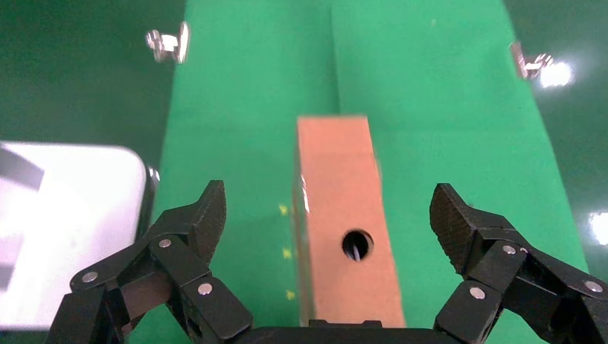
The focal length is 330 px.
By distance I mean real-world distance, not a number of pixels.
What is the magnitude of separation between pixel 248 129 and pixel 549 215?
1.517ft

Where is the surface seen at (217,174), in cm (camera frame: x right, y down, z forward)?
(-13.3, 0.4, 50.5)

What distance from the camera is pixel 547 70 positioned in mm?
531

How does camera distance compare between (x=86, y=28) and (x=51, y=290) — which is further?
(x=86, y=28)

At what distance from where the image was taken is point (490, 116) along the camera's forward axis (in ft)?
1.667

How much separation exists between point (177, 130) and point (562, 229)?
1.948ft

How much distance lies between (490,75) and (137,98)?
60.2 cm

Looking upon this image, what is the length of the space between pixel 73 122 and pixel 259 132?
324mm

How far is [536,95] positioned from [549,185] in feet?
0.508

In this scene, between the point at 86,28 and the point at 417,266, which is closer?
the point at 417,266

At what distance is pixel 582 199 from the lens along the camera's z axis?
1.483 ft

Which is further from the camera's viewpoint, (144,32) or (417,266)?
(144,32)

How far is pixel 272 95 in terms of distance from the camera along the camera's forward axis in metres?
0.541

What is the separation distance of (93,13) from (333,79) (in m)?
0.507

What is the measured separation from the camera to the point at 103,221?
0.462 m

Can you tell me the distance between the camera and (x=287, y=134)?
51.6 cm

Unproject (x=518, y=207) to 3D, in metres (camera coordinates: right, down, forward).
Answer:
(0.307, 0.051, 0.455)

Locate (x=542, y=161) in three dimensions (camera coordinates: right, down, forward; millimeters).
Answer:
(359, -16, 476)

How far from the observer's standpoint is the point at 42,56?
0.616 meters

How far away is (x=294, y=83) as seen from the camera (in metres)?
0.546

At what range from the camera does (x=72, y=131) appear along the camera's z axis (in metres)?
0.549
